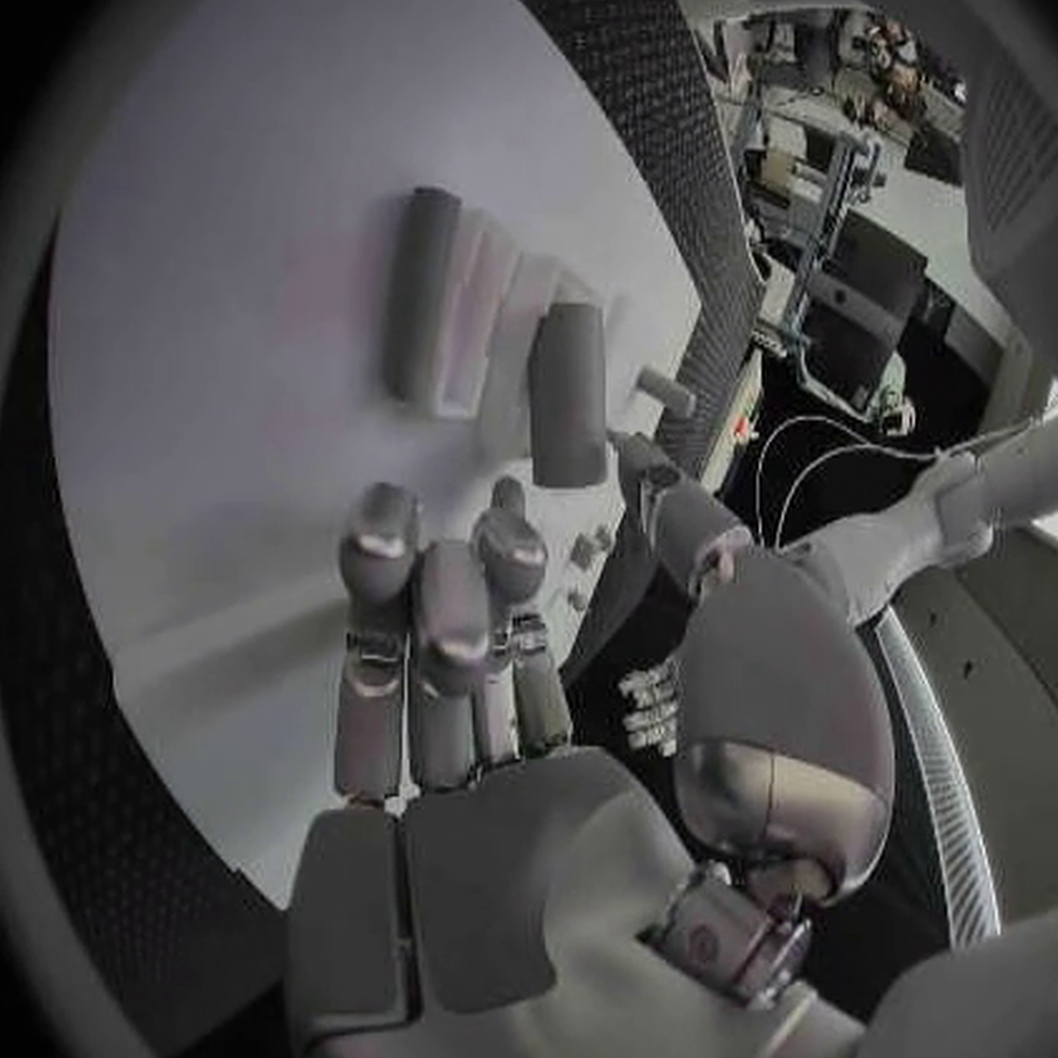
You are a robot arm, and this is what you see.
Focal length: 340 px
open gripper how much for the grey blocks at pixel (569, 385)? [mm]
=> About 30 mm
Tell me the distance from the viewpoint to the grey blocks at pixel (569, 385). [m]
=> About 0.123 m
